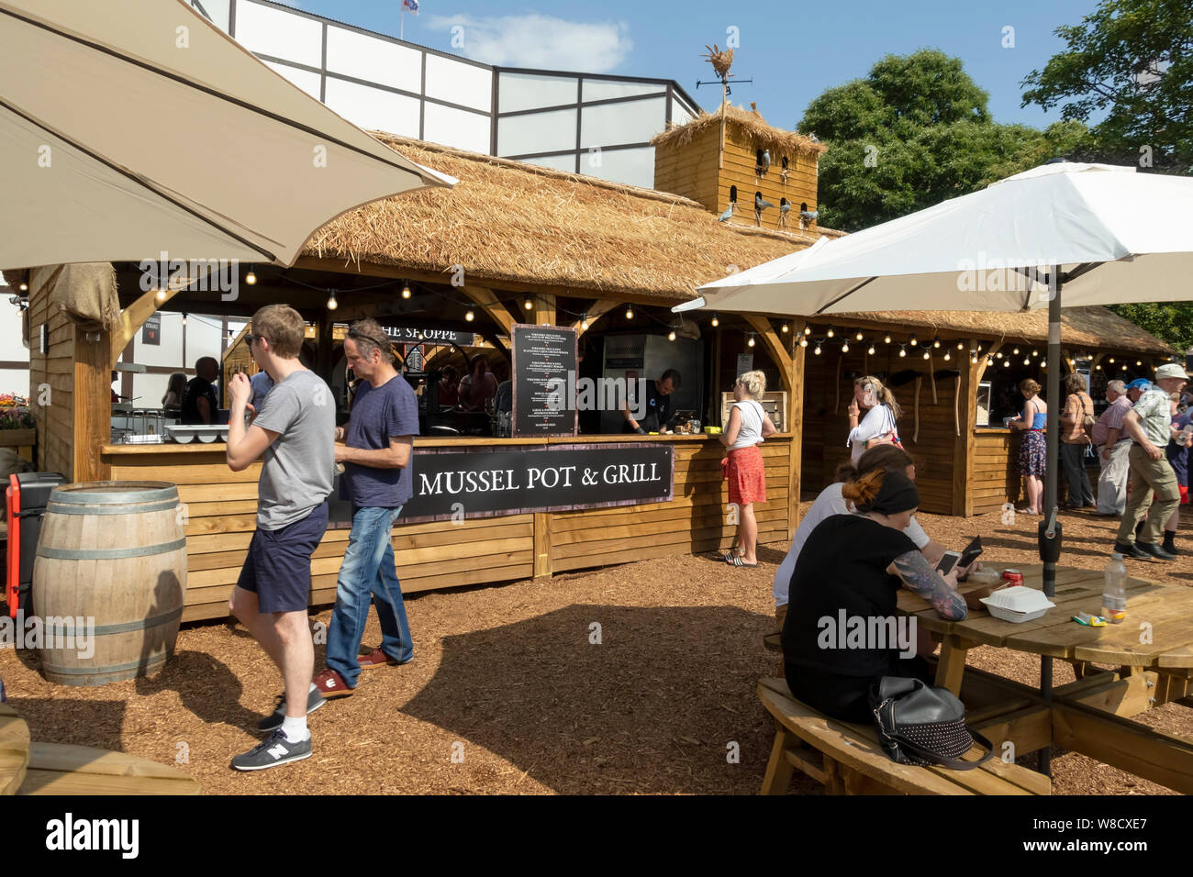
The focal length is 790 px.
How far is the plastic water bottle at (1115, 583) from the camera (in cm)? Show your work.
Edge pixels: (1115, 551), (1113, 622)
Real span ≈ 27.1 cm
Span in the image = √((1115 - 1113)² + (622 - 551)²) = 71 px
Distance from the camera = focal length × real span / span in the image = 790 × 27.1 / 71 = 301.5 cm
